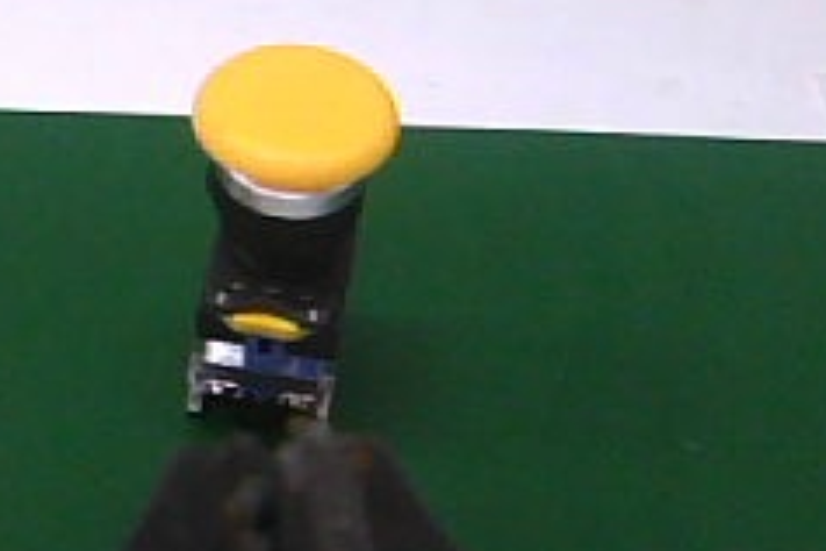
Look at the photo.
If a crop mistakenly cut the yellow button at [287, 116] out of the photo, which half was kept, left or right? right
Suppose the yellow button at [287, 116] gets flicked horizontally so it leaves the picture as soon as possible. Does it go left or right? left
